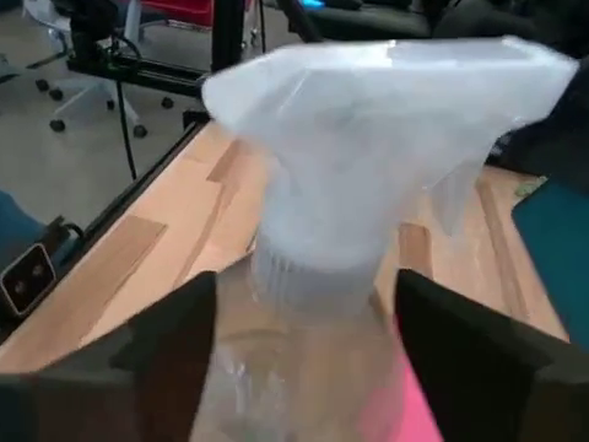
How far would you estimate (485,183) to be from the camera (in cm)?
55.4

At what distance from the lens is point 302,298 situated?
0.383 ft

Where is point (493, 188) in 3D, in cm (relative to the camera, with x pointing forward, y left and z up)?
(54.8, -26.7, 4.4)

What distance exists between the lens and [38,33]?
301.9 cm

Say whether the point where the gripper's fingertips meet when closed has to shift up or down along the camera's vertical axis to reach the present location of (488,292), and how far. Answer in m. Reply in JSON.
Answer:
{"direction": "down", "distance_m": 0.051}

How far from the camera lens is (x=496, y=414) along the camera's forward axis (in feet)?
0.224

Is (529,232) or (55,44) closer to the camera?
(529,232)

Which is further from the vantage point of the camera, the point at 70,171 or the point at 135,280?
the point at 70,171

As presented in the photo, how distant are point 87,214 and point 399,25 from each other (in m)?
1.346

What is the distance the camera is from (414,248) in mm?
429

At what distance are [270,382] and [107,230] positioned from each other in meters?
0.313

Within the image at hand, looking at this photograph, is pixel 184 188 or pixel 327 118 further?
pixel 184 188

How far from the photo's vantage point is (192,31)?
291.1cm

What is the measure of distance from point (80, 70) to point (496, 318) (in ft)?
2.495

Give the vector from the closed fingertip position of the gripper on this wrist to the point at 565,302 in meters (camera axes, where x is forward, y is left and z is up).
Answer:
(0.099, -0.133, -0.023)

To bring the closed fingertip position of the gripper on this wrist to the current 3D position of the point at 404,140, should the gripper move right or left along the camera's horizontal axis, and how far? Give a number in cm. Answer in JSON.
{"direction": "right", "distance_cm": 2.0}

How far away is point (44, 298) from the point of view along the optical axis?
0.310 m

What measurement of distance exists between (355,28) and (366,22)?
0.026m

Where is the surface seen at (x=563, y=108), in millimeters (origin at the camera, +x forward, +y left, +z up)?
(193, -127, 53)

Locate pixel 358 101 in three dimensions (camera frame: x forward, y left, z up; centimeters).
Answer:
(8.5, -1.3, 2.5)

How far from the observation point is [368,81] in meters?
0.083

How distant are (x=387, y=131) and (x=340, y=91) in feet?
0.048

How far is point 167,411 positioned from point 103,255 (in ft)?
1.067

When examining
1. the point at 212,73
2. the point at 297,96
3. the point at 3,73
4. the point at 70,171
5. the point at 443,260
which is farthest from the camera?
the point at 3,73

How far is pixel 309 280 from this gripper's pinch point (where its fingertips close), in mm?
4

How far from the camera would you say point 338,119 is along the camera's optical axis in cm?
8.7

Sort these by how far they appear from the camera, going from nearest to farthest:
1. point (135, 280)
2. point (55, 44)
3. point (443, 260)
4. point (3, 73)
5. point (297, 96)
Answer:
point (297, 96) < point (135, 280) < point (443, 260) < point (3, 73) < point (55, 44)
